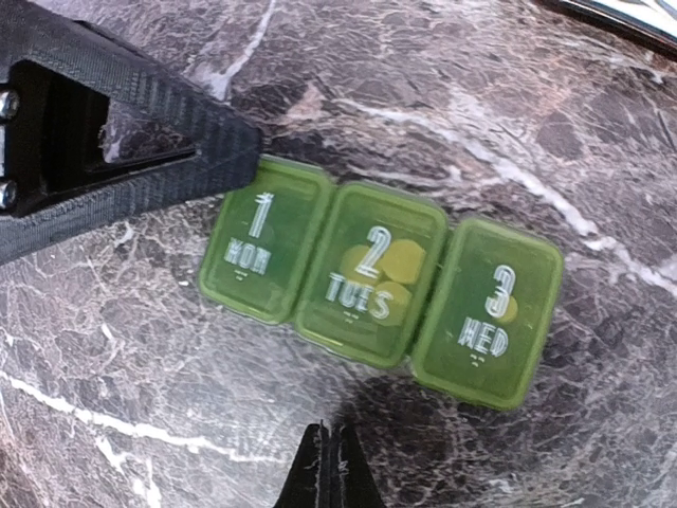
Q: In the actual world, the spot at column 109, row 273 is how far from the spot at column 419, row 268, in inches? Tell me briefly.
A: My estimate is 5 inches.
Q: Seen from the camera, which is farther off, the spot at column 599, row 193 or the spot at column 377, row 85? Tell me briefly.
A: The spot at column 377, row 85, I'd say.
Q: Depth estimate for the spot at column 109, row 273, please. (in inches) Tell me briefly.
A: The spot at column 109, row 273 sits about 5 inches away.
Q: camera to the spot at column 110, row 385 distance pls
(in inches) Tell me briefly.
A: It's about 5 inches away.
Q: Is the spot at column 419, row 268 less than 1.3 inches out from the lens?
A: nope
